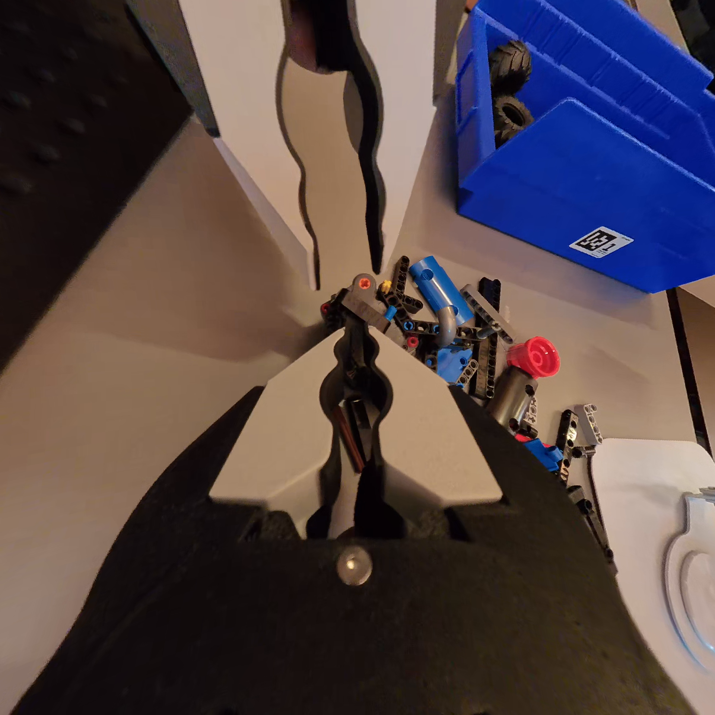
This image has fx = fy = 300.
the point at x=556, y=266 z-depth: 294 millimetres
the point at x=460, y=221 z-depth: 264 millimetres
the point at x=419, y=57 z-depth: 95 millimetres
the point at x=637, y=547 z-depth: 218 millimetres
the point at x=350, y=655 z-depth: 40 millimetres
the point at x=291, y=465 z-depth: 70 millimetres
